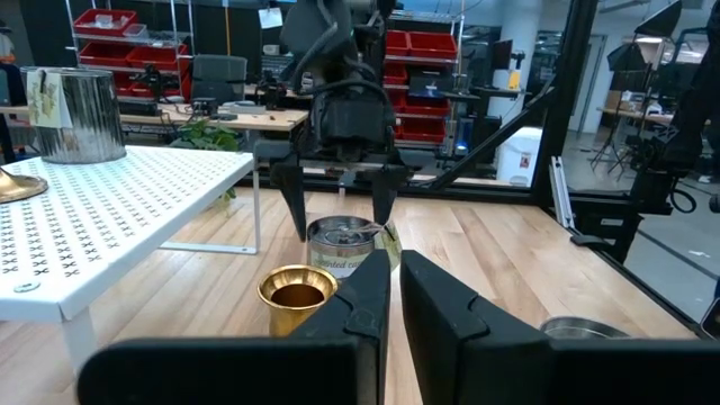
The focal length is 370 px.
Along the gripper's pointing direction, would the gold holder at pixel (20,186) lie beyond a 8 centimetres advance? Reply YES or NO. YES
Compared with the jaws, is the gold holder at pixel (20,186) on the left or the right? left
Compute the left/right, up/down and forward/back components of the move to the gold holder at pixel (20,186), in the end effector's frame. 28.4 centimetres to the left, then 2.8 centimetres down, then 17.9 centimetres forward
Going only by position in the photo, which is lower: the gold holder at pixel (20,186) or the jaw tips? the jaw tips
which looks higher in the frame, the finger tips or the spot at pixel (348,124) the spot at pixel (348,124)
